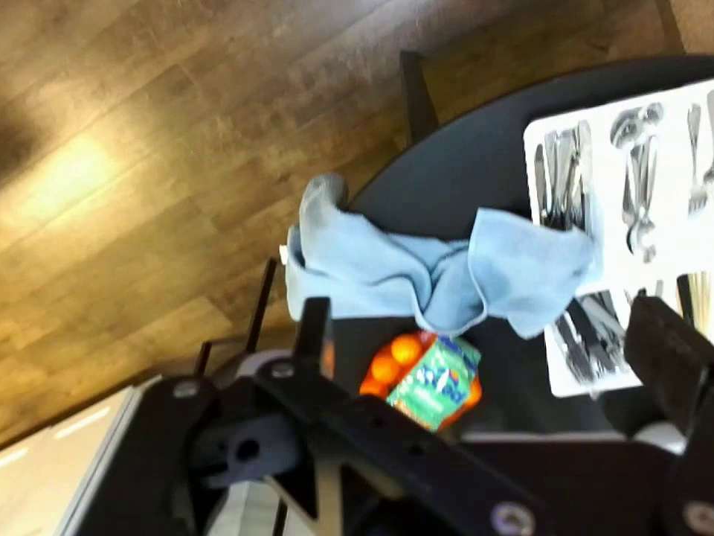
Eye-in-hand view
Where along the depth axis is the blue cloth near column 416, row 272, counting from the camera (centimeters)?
Around 69.7 cm

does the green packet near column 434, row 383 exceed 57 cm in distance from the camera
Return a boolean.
True

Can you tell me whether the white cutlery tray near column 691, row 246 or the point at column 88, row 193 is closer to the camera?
The white cutlery tray near column 691, row 246

